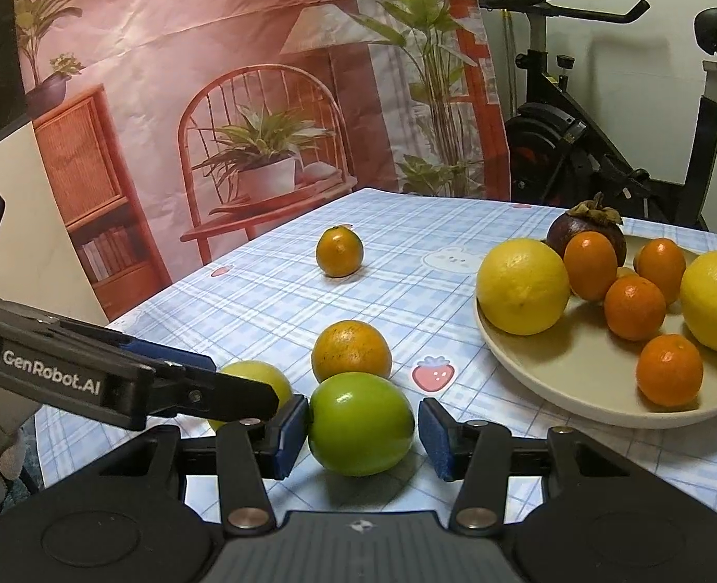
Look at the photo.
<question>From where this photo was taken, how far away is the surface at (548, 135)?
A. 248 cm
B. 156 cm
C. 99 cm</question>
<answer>C</answer>
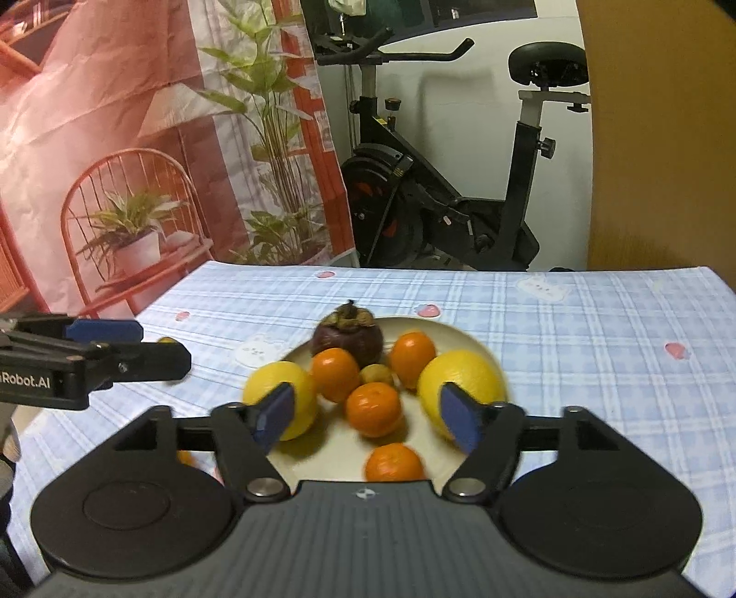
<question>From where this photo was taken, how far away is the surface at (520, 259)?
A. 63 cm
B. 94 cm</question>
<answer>B</answer>
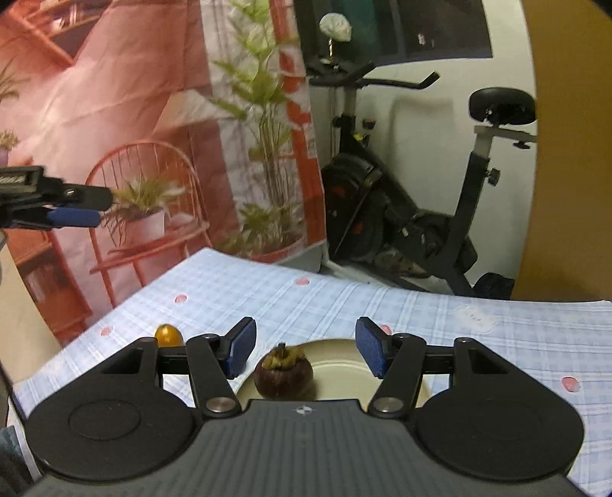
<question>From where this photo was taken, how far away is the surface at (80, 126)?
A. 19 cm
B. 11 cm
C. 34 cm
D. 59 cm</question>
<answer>D</answer>
